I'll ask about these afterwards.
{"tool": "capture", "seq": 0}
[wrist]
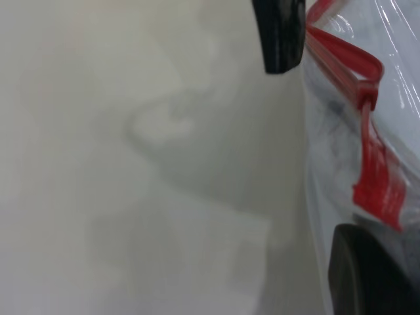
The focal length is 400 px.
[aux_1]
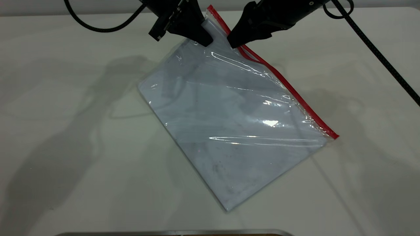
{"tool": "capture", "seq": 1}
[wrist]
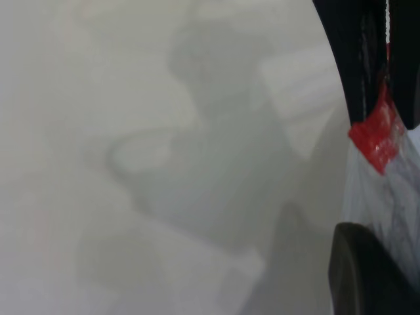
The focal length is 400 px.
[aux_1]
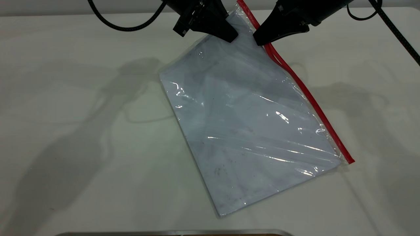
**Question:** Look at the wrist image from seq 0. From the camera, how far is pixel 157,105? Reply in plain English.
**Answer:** In camera coordinates, pixel 157,105 has a depth of 30.5 centimeters.

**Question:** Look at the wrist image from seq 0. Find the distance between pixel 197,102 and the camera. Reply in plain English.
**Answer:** The z-distance from the camera to pixel 197,102 is 30.3 centimeters.

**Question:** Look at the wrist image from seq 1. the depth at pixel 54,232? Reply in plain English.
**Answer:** Measured from the camera, pixel 54,232 is 27.6 centimeters away.

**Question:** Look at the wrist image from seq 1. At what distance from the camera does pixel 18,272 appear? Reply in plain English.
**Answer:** The z-distance from the camera to pixel 18,272 is 26.1 centimeters.

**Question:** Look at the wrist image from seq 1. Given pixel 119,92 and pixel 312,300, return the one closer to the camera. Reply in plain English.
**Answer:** For pixel 119,92 versus pixel 312,300, closer to the camera is pixel 312,300.

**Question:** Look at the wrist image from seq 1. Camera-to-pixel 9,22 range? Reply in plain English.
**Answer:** The camera depth at pixel 9,22 is 39.1 centimeters.

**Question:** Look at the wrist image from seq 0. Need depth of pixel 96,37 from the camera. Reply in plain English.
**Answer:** The distance from the camera to pixel 96,37 is 34.0 centimeters.

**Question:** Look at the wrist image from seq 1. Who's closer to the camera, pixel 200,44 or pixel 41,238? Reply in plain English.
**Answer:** When pixel 200,44 and pixel 41,238 are compared by distance to the camera, the closer is pixel 41,238.

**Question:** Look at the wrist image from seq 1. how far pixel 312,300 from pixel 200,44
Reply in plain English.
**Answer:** The straight-line distance between pixel 312,300 and pixel 200,44 is 24.0 centimeters.

